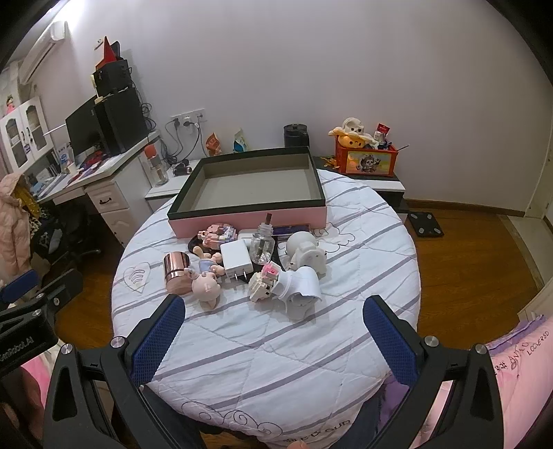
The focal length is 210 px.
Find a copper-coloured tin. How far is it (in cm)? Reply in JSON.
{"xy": [176, 273], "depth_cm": 28.2}
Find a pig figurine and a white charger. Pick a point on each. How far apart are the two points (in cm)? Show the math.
Pig figurine: at (205, 287), depth ~ 26.5 cm
White charger: at (236, 259), depth ~ 30.1 cm
Difference in the image plane ~ 5.0 cm
Depth difference = 30.1 - 26.5 = 3.6 cm
Distance = sqrt(difference in the image plane**2 + depth difference**2) = sqrt(5.0**2 + 3.6**2) = 6.2 cm
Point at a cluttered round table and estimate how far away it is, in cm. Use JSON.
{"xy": [262, 345], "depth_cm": 23.5}
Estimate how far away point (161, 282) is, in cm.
31.6
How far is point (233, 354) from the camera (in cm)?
22.9
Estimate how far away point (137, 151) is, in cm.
100.3
